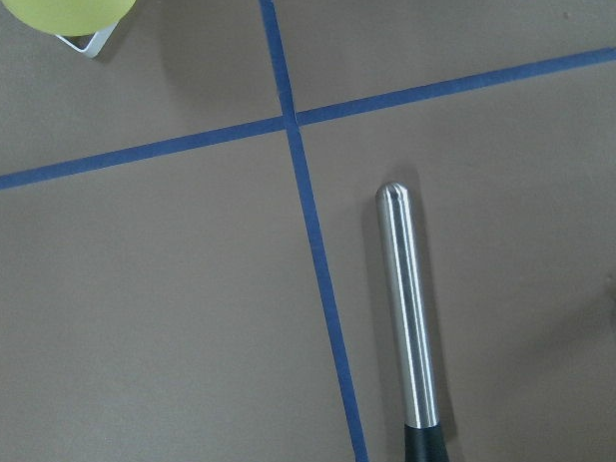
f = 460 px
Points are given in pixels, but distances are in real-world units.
How much is the distance from the spot at 385,163 to the spot at 140,408?

They're about 26 cm apart.

How much is the distance from the spot at 367,199 to the spot at 302,139?

They're about 6 cm apart.

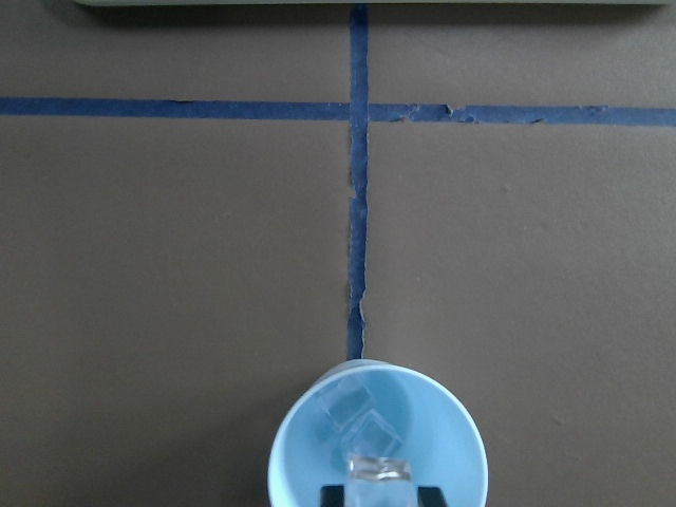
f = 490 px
How much is the distance from the spot at 153,99 to the spot at 302,226?

They're about 11 cm apart.

How much is the distance from the spot at 544,419 to the spot at 293,129?

They're about 20 cm apart.

